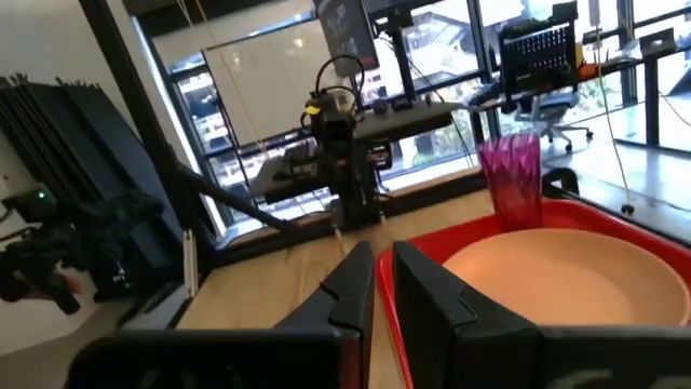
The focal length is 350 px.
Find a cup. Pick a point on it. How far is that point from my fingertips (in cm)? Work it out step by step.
Where the fingertips would meet: pixel (385, 256), depth ≈ 10.9 cm
Cup: pixel (510, 155), depth ≈ 54.4 cm
Forward = object depth - fingertip depth = 54.4 - 10.9 = 43.5 cm
Right of the fingertips ≈ 23.6 cm
Down from the fingertips ≈ -8.3 cm
Distance = √(forward² + right² + down²) = √(43.5² + 23.6² + (-8.3)²) = 50.2 cm
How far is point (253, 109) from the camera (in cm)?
338.3
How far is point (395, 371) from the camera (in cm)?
39.2
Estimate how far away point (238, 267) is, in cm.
79.2
